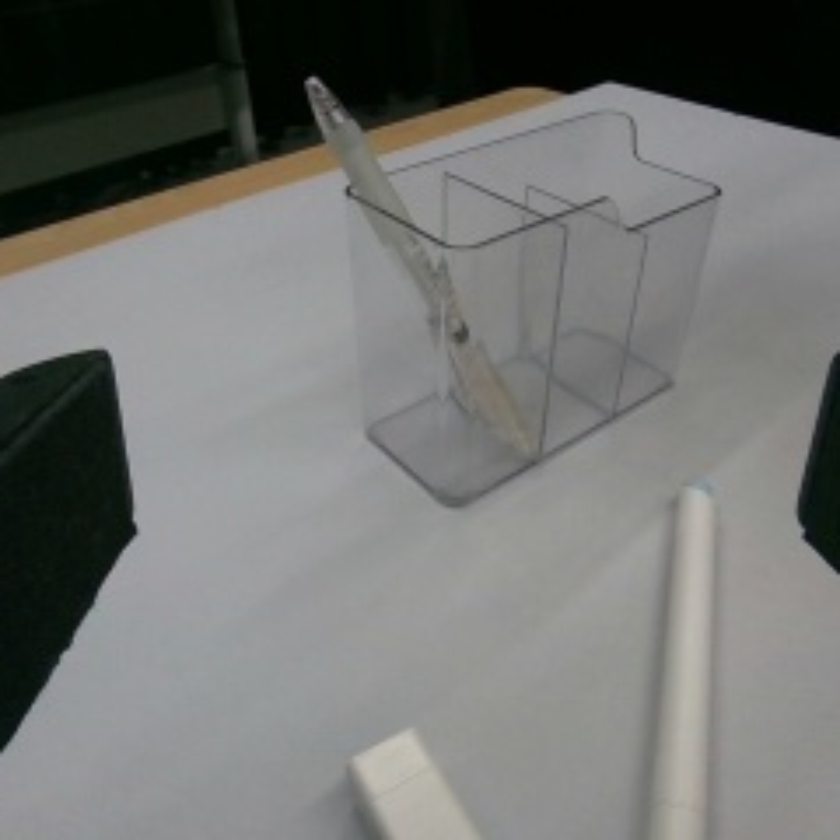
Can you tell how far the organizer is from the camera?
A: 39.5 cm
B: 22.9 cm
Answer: B
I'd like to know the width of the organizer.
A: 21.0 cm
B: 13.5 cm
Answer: B
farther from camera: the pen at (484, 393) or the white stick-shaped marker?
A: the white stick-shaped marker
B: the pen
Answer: B
